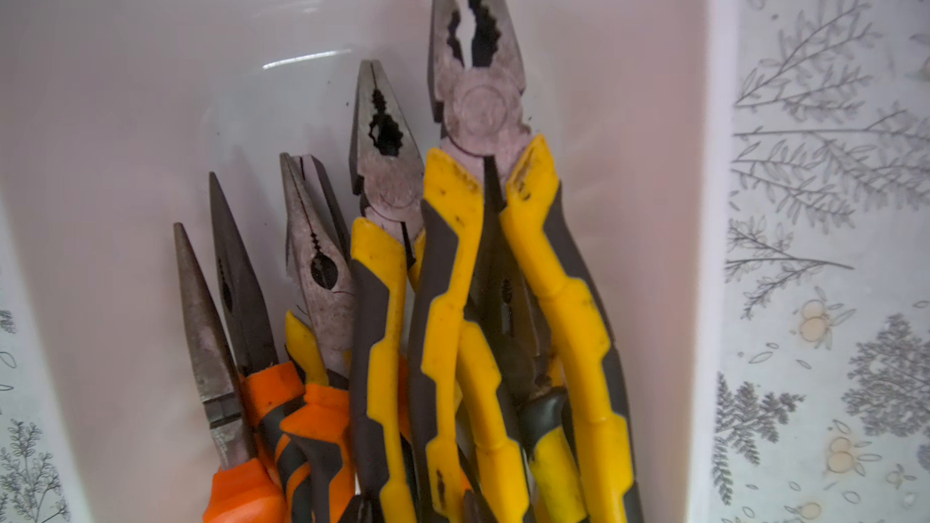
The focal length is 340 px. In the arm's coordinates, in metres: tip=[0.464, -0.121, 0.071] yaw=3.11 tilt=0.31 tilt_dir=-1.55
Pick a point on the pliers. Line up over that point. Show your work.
Pliers: at (489, 164)
Where the gripper would land: (428, 505)
Error right in the image ≈ 0.015 m
Error up in the image ≈ 0.086 m
Image right, in the arm's axes = (cos(yaw), sin(yaw)) = (cos(3.11), sin(3.11)) = (-1.000, 0.032)
Image up, in the arm's axes = (-sin(yaw), cos(yaw)) = (-0.032, -1.000)
Move = error right · image right + error up · image up = 0.015 · (-1.000, 0.032) + 0.086 · (-0.032, -1.000) = (-0.018, -0.086) m
Goal = tip + move = (0.464, -0.121) + (-0.018, -0.086) = (0.446, -0.207) m
Distance to move = √((-0.018)² + (-0.086)²) = 0.088 m
Already lined up (within 0.02 m)? 0.088 ≥ 0.02, so no
